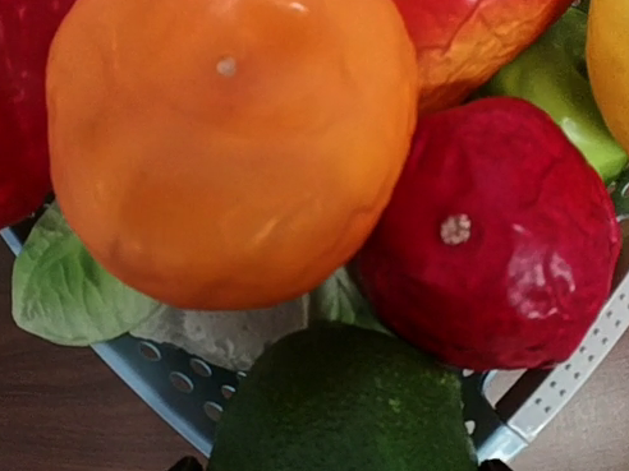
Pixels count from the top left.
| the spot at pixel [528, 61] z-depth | 11.3 centimeters |
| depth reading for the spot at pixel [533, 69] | 11.2 centimeters |
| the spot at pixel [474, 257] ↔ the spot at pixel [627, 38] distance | 5.9 centimeters |
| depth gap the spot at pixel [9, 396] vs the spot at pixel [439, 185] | 13.6 centimeters |
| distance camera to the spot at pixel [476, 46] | 9.8 centimeters |
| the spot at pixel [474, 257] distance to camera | 7.9 centimeters |
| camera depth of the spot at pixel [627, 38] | 6.8 centimeters |
